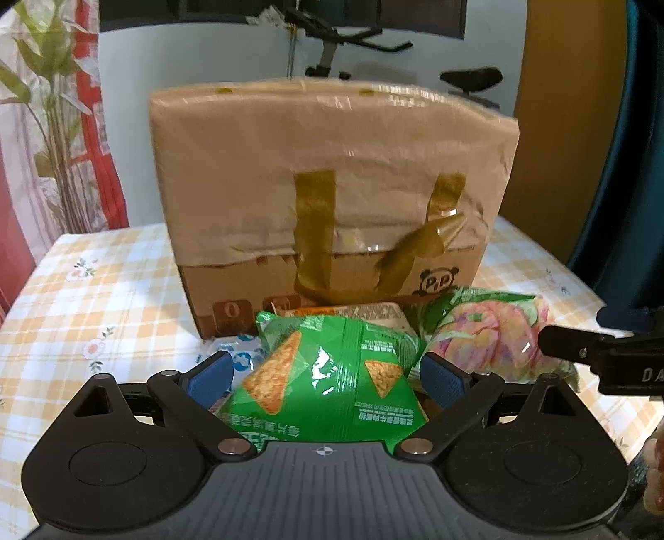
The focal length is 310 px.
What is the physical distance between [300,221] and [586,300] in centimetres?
45.4

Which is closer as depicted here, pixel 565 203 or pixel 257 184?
pixel 257 184

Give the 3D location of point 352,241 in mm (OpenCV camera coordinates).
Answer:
(21, -32, 244)

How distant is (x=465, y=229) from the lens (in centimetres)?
26.4

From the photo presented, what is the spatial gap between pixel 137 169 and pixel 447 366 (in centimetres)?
121.9

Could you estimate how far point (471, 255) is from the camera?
290 millimetres

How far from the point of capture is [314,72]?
3.662 feet

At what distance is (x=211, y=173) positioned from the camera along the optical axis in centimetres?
18.6

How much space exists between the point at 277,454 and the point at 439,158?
226mm

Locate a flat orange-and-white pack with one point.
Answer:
(353, 312)

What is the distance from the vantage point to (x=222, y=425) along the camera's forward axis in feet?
0.220

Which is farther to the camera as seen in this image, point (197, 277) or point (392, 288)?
point (392, 288)

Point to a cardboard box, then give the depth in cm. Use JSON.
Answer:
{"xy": [327, 195], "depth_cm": 21.5}

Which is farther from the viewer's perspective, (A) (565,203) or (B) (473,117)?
(A) (565,203)

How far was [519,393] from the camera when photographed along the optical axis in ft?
0.263

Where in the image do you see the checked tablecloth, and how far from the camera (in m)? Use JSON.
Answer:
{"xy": [103, 299], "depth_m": 0.318}

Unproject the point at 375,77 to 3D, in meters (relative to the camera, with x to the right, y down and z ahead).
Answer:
(0.241, -0.973, 1.233)

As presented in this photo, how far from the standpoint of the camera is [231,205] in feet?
0.669

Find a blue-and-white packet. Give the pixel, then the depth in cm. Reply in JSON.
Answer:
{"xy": [243, 359], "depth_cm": 23.2}

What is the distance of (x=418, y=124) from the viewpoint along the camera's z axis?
0.192 meters

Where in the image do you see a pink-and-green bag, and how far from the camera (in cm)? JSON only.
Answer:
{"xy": [490, 332], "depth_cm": 18.0}

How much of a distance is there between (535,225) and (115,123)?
1.377 meters

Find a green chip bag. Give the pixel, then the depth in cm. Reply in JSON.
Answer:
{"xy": [332, 374], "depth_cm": 13.7}
